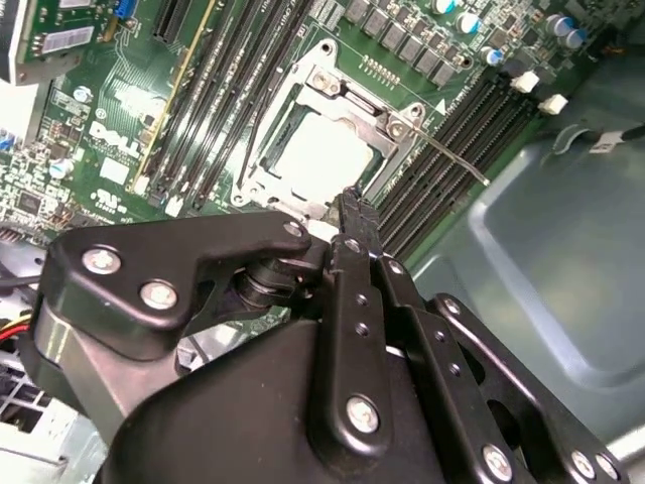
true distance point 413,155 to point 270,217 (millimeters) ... 132
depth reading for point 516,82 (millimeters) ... 184
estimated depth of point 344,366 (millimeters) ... 71
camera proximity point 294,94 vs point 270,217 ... point 270,217
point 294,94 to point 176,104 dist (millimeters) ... 60
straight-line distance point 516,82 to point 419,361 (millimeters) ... 156
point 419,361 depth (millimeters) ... 87
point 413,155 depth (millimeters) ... 221
